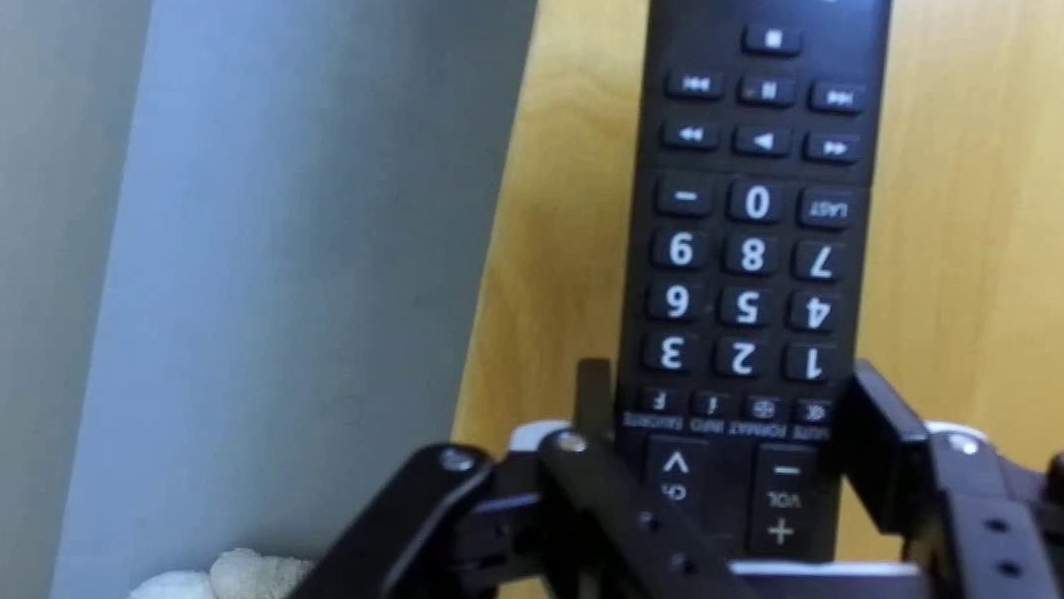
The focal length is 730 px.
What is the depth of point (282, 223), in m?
0.415
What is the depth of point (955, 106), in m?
0.208
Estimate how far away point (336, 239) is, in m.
0.419
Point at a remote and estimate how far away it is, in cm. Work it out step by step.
Position in the image: (765, 52)
Edges: (628, 243), (862, 265)
Size in pixels = √((862 - 628)² + (265 - 243)²) = 235 px
Actual size ≈ 4.9 cm
Distance = focal length · actual size / size in pixels = 730 · 4.9 / 235 = 15.2 cm
